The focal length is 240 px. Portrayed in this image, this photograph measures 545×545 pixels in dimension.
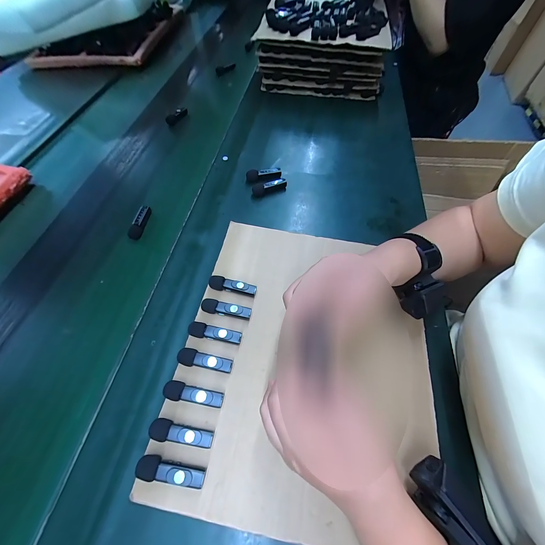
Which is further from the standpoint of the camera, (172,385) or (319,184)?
(319,184)

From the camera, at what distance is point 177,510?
225 millimetres

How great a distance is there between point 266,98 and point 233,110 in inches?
24.26

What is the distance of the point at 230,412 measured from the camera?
26.5cm

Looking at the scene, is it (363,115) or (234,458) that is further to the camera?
(363,115)

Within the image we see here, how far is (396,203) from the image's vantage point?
432 mm

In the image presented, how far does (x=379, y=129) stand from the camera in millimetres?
560

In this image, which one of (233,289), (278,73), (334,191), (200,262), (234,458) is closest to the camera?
(234,458)

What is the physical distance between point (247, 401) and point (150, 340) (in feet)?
0.475

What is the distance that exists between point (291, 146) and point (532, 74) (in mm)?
2154

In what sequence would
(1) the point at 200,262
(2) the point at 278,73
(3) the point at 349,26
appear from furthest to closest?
(2) the point at 278,73
(3) the point at 349,26
(1) the point at 200,262

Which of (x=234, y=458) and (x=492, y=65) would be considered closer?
(x=234, y=458)

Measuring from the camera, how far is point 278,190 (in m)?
0.442

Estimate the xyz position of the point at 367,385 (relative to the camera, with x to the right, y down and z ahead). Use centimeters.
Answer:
(12.2, 14.4, 30.9)

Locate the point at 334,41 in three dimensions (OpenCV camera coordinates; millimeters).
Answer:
(132, -495, 516)

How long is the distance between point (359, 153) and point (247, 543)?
24.17 inches

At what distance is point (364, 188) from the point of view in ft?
1.504

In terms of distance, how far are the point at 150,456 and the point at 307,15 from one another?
0.822 metres

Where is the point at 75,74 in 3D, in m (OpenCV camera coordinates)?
(-0.601, -0.603, 0.735)

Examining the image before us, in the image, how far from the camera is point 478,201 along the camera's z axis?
0.330 m

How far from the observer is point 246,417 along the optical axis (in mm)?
262

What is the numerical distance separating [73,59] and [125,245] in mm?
745

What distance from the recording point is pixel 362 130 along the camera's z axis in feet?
1.846
